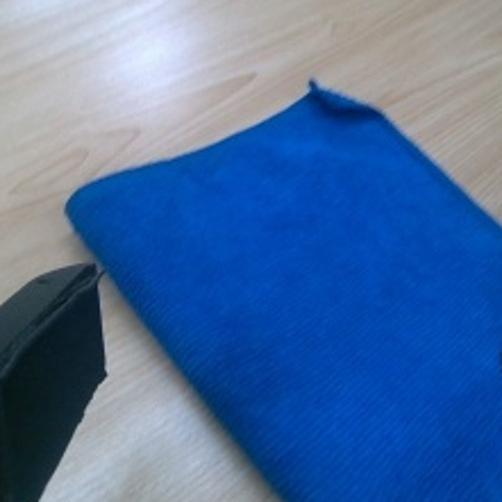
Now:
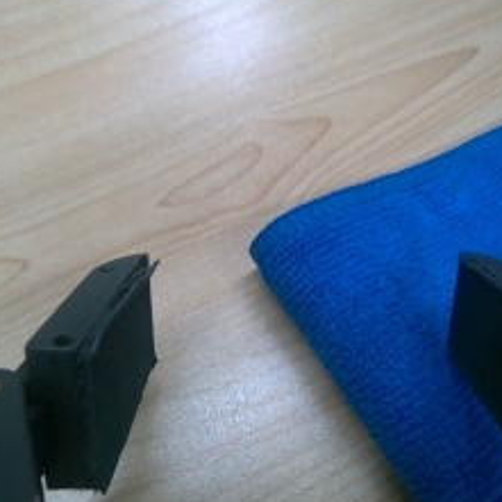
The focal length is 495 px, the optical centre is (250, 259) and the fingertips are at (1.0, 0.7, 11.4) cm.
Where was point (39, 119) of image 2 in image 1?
out of view
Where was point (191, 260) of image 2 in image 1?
[32, 226]
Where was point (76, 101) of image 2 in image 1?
out of view
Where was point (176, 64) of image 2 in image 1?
[27, 97]
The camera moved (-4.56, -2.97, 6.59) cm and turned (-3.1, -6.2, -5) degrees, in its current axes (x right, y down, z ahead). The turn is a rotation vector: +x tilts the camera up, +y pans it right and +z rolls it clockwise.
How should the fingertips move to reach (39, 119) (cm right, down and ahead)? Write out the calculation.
In image 1: out of view, so can't triangulate
Estimated depth ≈ 15.0 cm
Right of the camera = (x - centre x) × depth / focal length = (39 - 250) × 15.0 / 495 = -6.4 cm
Down from the camera = (y - centre y) × depth / focal length = (119 - 259) × 15.0 / 495 = -4.2 cm
Offset = (right, down, depth) - fingertips = (-6.4, -4.2, 15.0) - (1.0, 0.7, 11.4) = (-7.4, -4.9, 3.6) cm
Is that point where the fingertips would close? no
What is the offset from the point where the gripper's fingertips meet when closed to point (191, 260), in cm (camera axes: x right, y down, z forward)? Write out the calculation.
In image 1: (32, 226)
Lens distortion: small
Without the rotation = (32, 226) rotated by (3.1, 6.2, 5) degrees = (97, 185)
Parallax in x = 97 - 191 = -94 px
Pixels from centre = 97 - 250 = -153 px
Depth = (focal length × move right - pixels from centre × move ahead) / parallax = (495 × (-4.56) - (-153) × 6.59) / (-94) = (-2257.2 - (-1008.27)) / (-94) = -1248.93 / (-94) = 13.3 cm
Right of the camera = (x - centre x) × depth / focal length = (191 - 250) × 13.3 / 495 = -1.6 cm
Down from the camera = (y - centre y) × depth / focal length = (260 - 259) × 13.3 / 495 = 0.0 cm
Offset = (right, down, depth) - fingertips = (-1.6, 0.0, 13.3) - (1.0, 0.7, 11.4) = (-2.6, -0.7, 1.9) cm
Is that point where the fingertips would close? no
